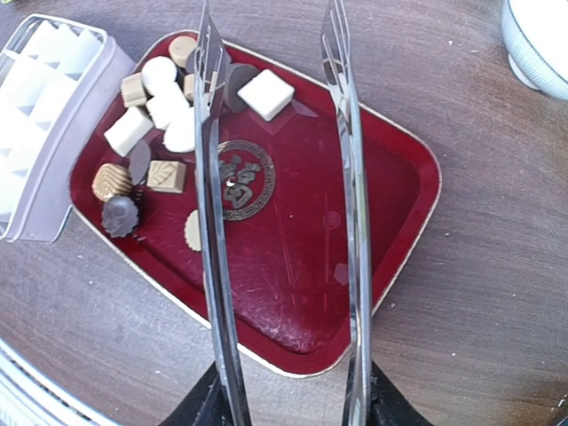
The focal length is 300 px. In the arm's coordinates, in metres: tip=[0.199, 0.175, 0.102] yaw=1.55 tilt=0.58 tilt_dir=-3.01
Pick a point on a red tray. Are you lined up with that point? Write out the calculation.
Red tray: at (287, 248)
Spot straight below the gripper: (307, 319)
Gap right in the picture: about -0.012 m
Gap up in the picture: about 0.046 m
Picture right, in the arm's axes = (cos(yaw), sin(yaw)) = (cos(1.55), sin(1.55)) = (0.021, 1.000)
Picture up, in the arm's axes = (-sin(yaw), cos(yaw)) = (-1.000, 0.021)
Move = gap right * picture right + gap up * picture up = -0.012 * (0.021, 1.000) + 0.046 * (-1.000, 0.021) = (-0.046, -0.011) m
New position = tip + move = (0.199, 0.175) + (-0.046, -0.011) = (0.153, 0.164) m
Length of the move = sqrt((-0.046)^2 + (-0.011)^2) = 0.047 m
Lined up (within 0.02 m)? 0.047 >= 0.02, so no
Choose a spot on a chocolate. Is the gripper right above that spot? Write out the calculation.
Chocolate: at (111, 182)
Spot straight below the gripper: (307, 319)
Gap right in the picture: about -0.135 m
Gap up in the picture: about 0.091 m
Picture right, in the arm's axes = (cos(yaw), sin(yaw)) = (cos(1.55), sin(1.55)) = (0.021, 1.000)
Picture up, in the arm's axes = (-sin(yaw), cos(yaw)) = (-1.000, 0.021)
Move = gap right * picture right + gap up * picture up = -0.135 * (0.021, 1.000) + 0.091 * (-1.000, 0.021) = (-0.094, -0.133) m
New position = tip + move = (0.199, 0.175) + (-0.094, -0.133) = (0.105, 0.042) m
Length of the move = sqrt((-0.094)^2 + (-0.133)^2) = 0.163 m
Lined up (within 0.02 m)? 0.163 >= 0.02, so no
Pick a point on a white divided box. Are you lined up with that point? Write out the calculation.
White divided box: at (64, 68)
Spot straight below the gripper: (307, 319)
Gap right in the picture: about -0.185 m
Gap up in the picture: about 0.183 m
Picture right, in the arm's axes = (cos(yaw), sin(yaw)) = (cos(1.55), sin(1.55)) = (0.021, 1.000)
Picture up, in the arm's axes = (-sin(yaw), cos(yaw)) = (-1.000, 0.021)
Move = gap right * picture right + gap up * picture up = -0.185 * (0.021, 1.000) + 0.183 * (-1.000, 0.021) = (-0.187, -0.181) m
New position = tip + move = (0.199, 0.175) + (-0.187, -0.181) = (0.012, -0.006) m
Length of the move = sqrt((-0.187)^2 + (-0.181)^2) = 0.260 m
Lined up (within 0.02 m)? 0.260 >= 0.02, so no
